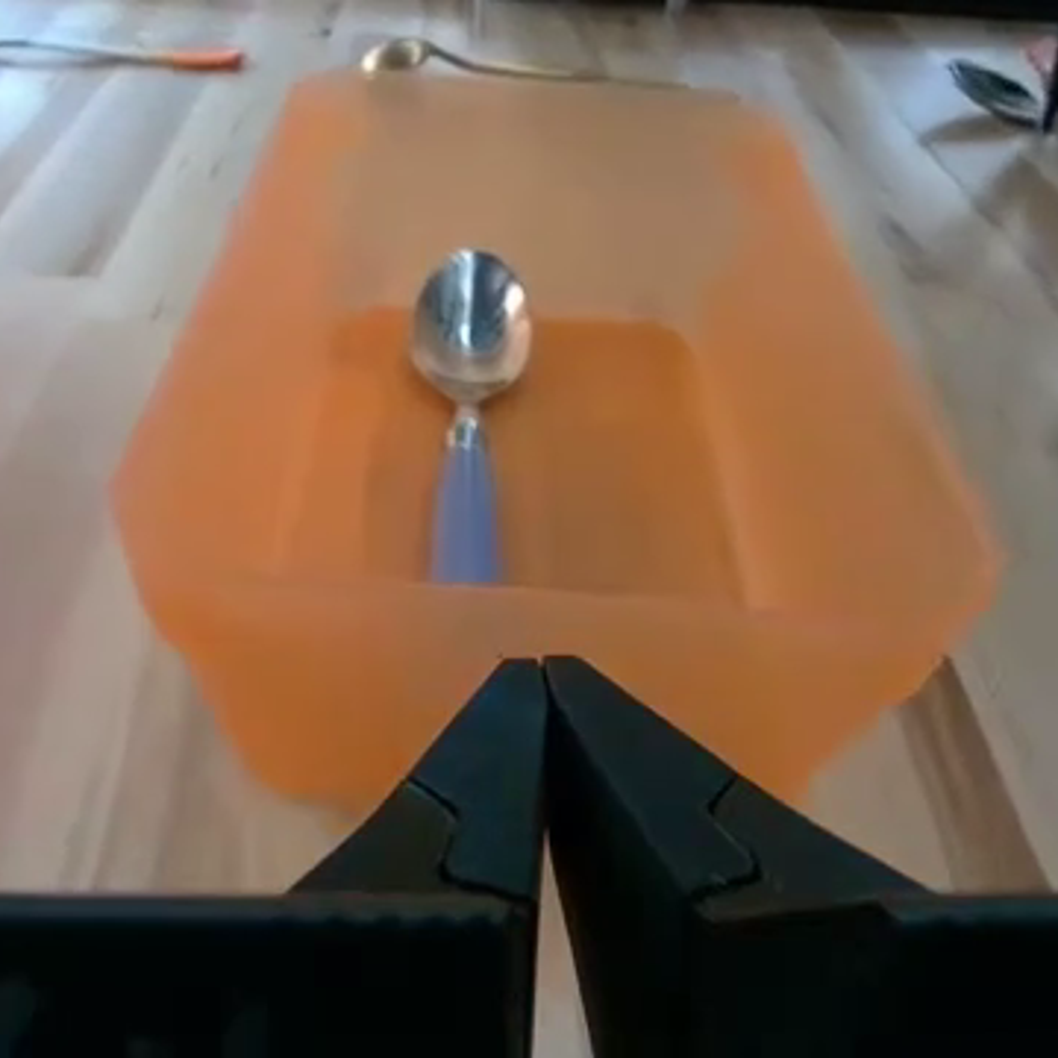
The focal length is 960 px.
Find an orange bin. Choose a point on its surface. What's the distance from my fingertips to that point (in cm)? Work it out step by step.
Where the fingertips would meet: at (550, 704), depth ≈ 11.0 cm
Orange bin: at (753, 559), depth ≈ 22.2 cm
Ahead = object depth − fingertip depth = 22.2 − 11.0 = 11.2 cm
Right of the fingertips ≈ 5.8 cm
Down from the fingertips ≈ -1.4 cm
Straight-line distance = √(ahead² + right² + down²) = √(11.2² + 5.8² + (-1.4)²) = 12.7 cm
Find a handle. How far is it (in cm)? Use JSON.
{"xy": [465, 548], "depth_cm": 21.4}
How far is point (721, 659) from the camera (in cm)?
13.5
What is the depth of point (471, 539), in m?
0.215
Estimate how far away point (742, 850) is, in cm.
6.3
